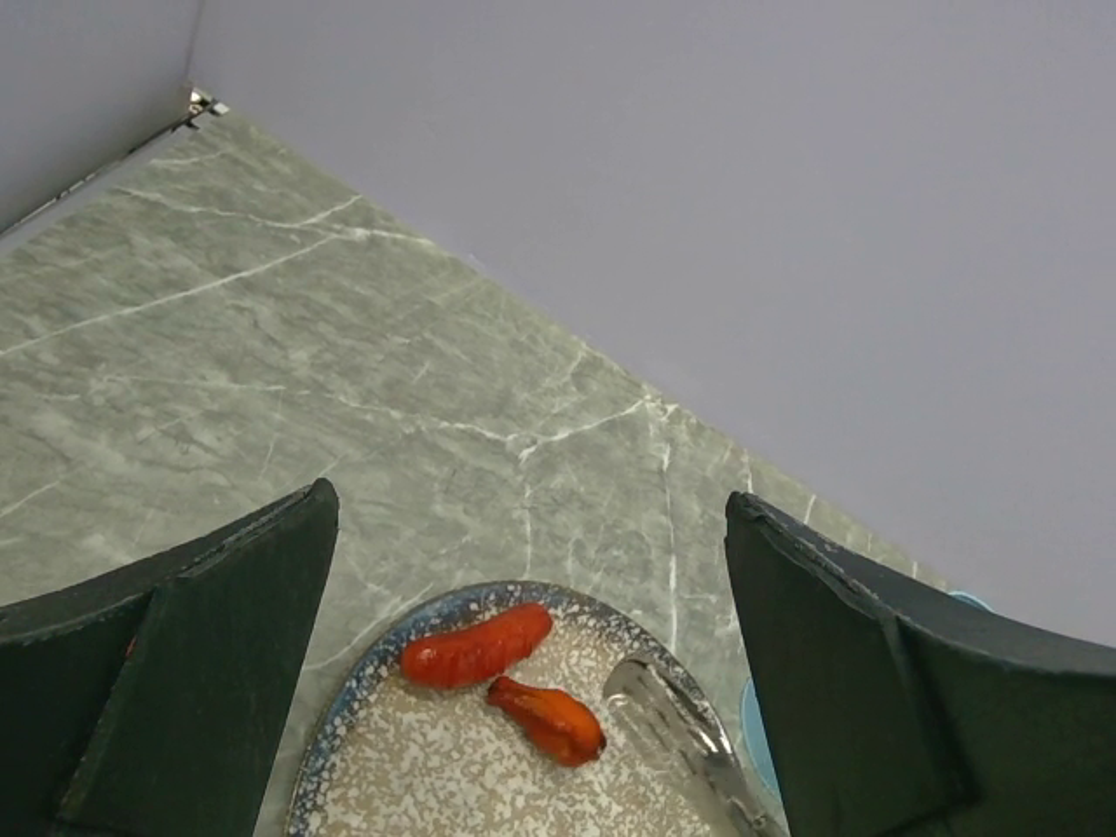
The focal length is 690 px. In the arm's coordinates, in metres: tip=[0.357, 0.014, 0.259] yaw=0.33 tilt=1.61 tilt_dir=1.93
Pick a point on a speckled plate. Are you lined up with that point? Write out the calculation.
Speckled plate: at (405, 759)
Going straight down, the gripper lands at: (250, 767)
Offset right in the image ~ 0.068 m
Offset up in the image ~ 0.014 m
Image right, in the arm's axes = (cos(yaw), sin(yaw)) = (cos(0.33), sin(0.33)) = (0.946, 0.324)
Image up, in the arm's axes = (-sin(yaw), cos(yaw)) = (-0.324, 0.946)
Move = offset right * image right + offset up * image up = 0.068 * (0.946, 0.324) + 0.014 * (-0.324, 0.946) = (0.060, 0.035) m
Target = tip + move = (0.357, 0.014) + (0.060, 0.035) = (0.417, 0.049) m
Length of the move = sqrt(0.060**2 + 0.035**2) = 0.069 m
Lined up (within 0.02 m)? 0.069 >= 0.02, so no
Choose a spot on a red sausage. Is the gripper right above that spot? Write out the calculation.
Red sausage: at (478, 653)
Going straight down, the gripper lands at: (250, 767)
Offset right in the image ~ 0.088 m
Offset up in the image ~ 0.062 m
Image right, in the arm's axes = (cos(yaw), sin(yaw)) = (cos(0.33), sin(0.33)) = (0.946, 0.324)
Image up, in the arm's axes = (-sin(yaw), cos(yaw)) = (-0.324, 0.946)
Move = offset right * image right + offset up * image up = 0.088 * (0.946, 0.324) + 0.062 * (-0.324, 0.946) = (0.063, 0.087) m
Target = tip + move = (0.357, 0.014) + (0.063, 0.087) = (0.420, 0.101) m
Length of the move = sqrt(0.063**2 + 0.087**2) = 0.107 m
Lined up (within 0.02 m)? 0.107 >= 0.02, so no
